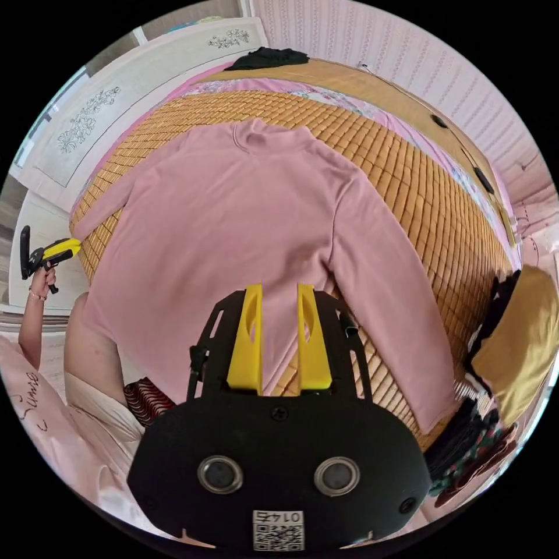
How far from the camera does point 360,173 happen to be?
25.5cm

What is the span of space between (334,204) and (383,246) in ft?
0.36

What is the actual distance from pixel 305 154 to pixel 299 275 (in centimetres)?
26.1

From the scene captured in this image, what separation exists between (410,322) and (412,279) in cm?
7.3

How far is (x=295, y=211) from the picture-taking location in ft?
0.82

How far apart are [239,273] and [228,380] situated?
7.59 inches

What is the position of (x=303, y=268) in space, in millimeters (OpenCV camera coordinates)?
(32, -25, 229)

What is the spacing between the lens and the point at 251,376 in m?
0.06

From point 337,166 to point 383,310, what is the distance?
282 millimetres

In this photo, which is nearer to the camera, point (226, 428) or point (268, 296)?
point (226, 428)

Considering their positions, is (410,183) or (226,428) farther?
(410,183)

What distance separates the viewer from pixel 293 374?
8.91 inches

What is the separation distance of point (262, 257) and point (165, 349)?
229mm

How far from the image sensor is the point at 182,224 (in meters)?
0.26

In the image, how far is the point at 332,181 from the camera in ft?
0.86

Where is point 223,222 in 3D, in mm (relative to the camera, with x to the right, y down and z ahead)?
(-96, -106, 254)

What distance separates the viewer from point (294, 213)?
0.816 ft

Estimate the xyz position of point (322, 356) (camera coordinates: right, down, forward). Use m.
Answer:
(0.019, 0.032, 0.069)

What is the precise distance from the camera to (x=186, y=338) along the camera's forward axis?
0.23 m

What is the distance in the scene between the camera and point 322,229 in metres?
0.24

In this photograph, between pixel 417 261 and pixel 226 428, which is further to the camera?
pixel 417 261
